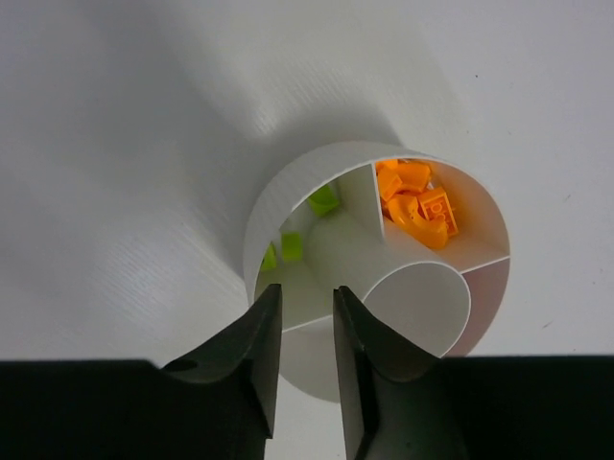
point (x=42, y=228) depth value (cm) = 23
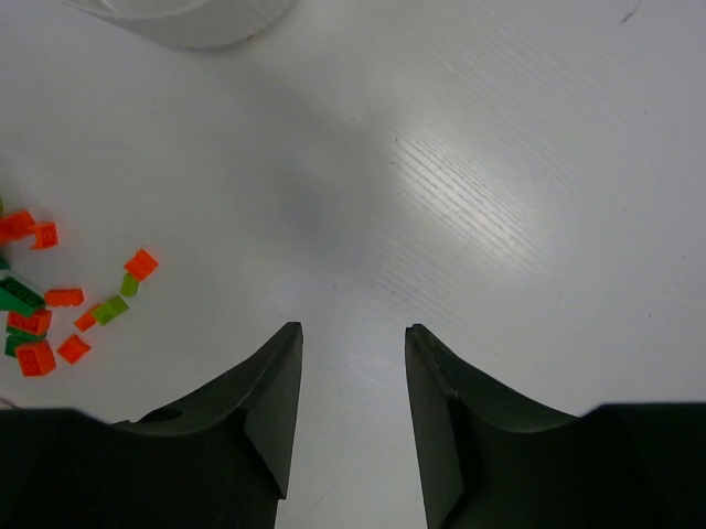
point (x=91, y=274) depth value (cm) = 31
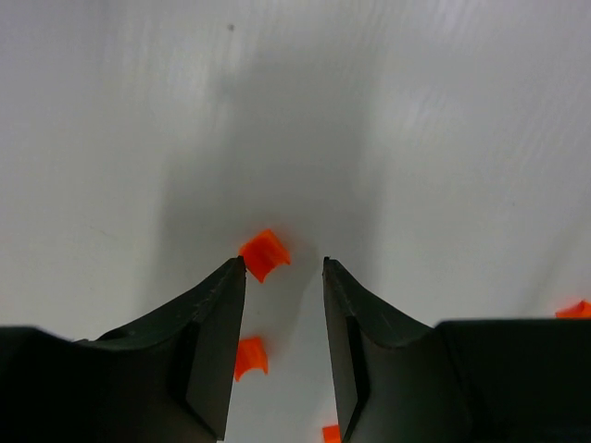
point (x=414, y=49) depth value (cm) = 13
